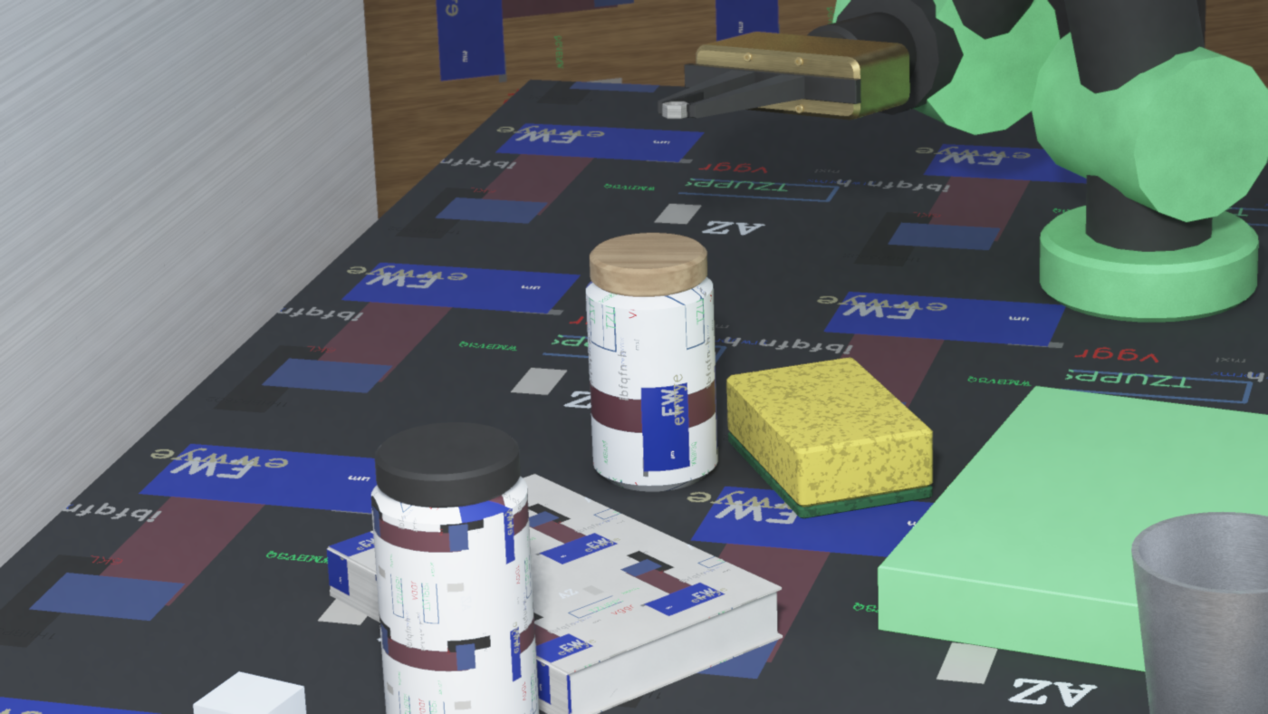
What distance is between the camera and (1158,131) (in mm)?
1828

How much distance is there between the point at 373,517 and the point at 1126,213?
677 mm

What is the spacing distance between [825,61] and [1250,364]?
290 mm

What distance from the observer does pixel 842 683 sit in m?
1.458

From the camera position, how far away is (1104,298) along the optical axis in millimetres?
1871

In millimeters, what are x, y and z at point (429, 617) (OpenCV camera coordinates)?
(-84, 107, 1336)

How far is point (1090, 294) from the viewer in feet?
6.154

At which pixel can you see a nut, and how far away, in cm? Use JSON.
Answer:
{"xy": [675, 110], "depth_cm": 173.7}

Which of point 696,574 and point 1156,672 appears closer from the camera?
point 1156,672

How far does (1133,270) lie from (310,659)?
59.5 cm

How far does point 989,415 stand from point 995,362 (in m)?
0.078

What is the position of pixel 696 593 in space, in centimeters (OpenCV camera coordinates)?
(2.9, 10.9, 149.1)

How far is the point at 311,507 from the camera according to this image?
166.4cm

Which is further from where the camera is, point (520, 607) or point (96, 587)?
point (96, 587)

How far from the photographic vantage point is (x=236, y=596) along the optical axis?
1.567 metres

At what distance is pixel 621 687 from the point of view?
144.8cm

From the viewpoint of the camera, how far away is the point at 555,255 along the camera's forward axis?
201.8 cm

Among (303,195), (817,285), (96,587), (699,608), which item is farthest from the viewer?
(303,195)
